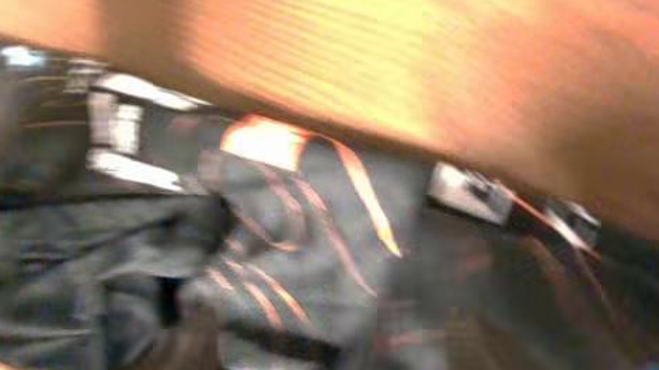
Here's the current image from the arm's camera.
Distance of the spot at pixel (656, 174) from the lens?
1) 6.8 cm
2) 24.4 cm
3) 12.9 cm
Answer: 3
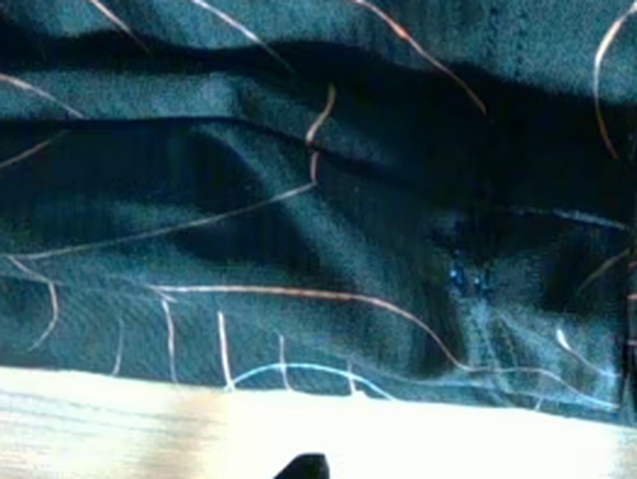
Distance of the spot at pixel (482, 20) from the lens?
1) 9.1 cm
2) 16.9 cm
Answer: 1
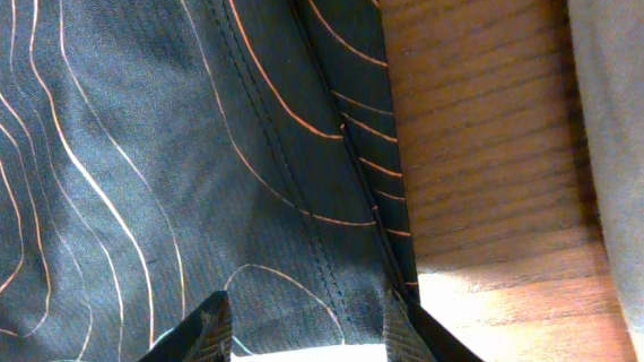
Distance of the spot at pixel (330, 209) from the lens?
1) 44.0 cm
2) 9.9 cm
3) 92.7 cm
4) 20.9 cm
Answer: 2
